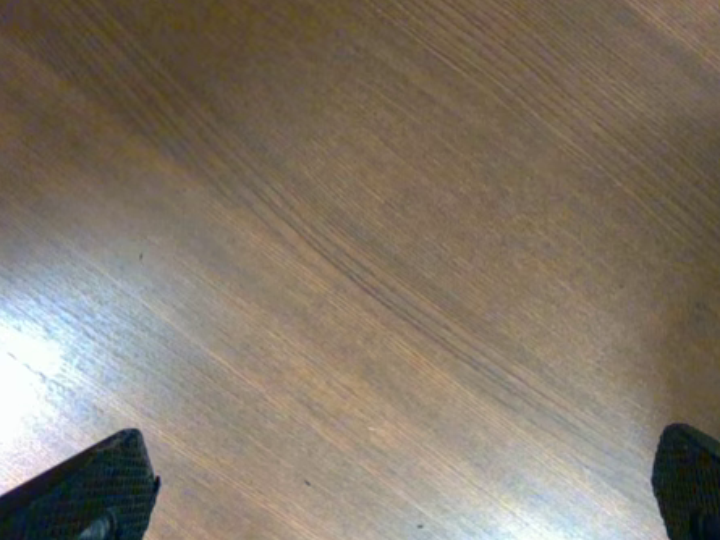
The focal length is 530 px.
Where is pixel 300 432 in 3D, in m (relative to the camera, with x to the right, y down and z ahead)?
(-0.043, 0.120, 0.394)

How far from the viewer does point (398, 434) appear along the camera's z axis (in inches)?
15.13

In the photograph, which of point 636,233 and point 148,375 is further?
point 148,375

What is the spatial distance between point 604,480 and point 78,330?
1.326 feet

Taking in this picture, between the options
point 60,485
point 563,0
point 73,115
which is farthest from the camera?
point 73,115

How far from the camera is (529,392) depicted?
369mm

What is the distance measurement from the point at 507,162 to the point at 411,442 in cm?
21.3

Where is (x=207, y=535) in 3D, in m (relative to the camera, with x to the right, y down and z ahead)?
(-0.115, 0.204, 0.412)

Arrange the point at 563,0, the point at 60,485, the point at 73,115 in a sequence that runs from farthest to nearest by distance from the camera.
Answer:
the point at 73,115, the point at 563,0, the point at 60,485

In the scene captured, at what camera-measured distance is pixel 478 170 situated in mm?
360

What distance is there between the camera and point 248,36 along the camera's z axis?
374 mm

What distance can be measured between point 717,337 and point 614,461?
0.116m

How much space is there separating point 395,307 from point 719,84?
270 mm

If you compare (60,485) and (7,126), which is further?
(7,126)

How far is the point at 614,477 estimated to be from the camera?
366 mm

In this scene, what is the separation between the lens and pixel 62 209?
403mm

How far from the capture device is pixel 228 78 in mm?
379

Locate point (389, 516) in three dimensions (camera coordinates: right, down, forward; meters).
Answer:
(0.022, 0.184, 0.391)

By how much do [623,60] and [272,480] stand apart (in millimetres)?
393

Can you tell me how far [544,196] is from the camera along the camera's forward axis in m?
0.355

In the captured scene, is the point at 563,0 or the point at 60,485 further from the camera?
the point at 563,0

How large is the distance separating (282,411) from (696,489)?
1.123 ft

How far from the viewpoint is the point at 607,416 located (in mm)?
363
